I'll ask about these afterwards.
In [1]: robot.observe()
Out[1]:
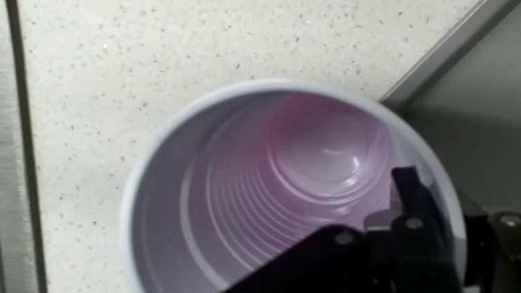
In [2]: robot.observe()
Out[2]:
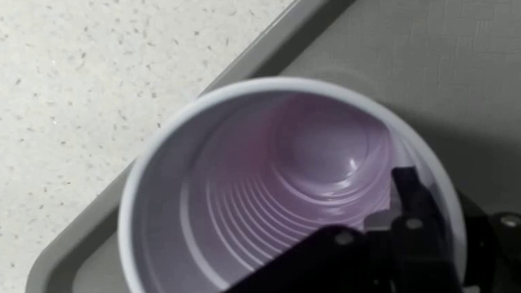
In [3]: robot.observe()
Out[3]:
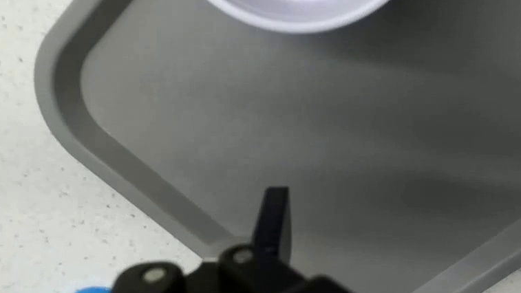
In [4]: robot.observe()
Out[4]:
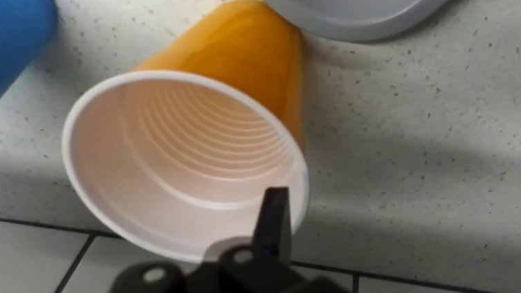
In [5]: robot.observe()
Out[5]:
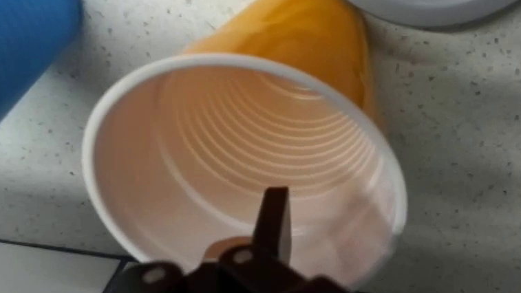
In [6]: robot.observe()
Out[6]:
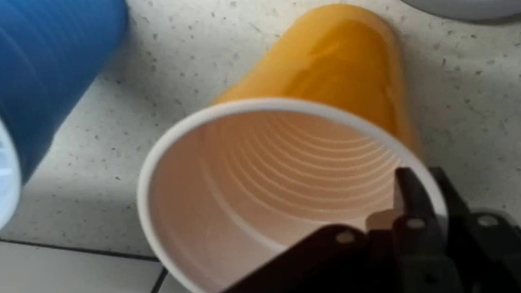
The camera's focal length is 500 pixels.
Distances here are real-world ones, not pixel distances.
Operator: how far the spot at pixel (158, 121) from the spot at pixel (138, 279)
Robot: 12.0 cm
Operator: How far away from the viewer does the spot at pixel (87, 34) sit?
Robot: 21.8 cm
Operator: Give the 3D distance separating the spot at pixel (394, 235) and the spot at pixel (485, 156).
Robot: 16.1 cm
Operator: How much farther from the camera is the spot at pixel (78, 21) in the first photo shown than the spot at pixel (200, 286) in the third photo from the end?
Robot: 20.4 cm
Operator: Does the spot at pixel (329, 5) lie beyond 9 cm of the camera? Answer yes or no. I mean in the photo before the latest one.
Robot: yes
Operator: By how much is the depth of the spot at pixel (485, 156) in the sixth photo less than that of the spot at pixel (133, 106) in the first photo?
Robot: 7.9 cm
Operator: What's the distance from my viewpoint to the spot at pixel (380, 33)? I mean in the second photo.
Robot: 25.2 cm
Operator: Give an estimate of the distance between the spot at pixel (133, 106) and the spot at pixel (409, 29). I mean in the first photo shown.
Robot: 17.7 cm
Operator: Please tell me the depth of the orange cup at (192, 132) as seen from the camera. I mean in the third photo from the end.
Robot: 24.2 cm
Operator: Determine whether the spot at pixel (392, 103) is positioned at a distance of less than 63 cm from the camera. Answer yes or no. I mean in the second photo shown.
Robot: yes
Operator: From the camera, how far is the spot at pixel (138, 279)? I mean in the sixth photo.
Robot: 34.9 cm
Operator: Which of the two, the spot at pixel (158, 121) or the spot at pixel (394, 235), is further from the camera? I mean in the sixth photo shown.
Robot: the spot at pixel (158, 121)
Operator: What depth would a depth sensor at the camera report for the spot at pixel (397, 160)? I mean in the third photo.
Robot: 30.8 cm
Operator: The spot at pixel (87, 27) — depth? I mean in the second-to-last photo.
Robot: 26.3 cm
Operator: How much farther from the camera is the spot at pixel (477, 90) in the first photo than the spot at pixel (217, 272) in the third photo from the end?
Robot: 17.3 cm
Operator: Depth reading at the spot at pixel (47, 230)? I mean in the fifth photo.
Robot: 36.1 cm
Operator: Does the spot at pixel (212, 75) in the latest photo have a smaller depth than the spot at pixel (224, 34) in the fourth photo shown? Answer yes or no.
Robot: no
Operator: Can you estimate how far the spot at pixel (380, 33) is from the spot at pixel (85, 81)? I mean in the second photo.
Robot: 16.0 cm
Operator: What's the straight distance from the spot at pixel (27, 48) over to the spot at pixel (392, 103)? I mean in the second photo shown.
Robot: 19.6 cm
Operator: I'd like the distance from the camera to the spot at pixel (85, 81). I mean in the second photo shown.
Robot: 28.7 cm
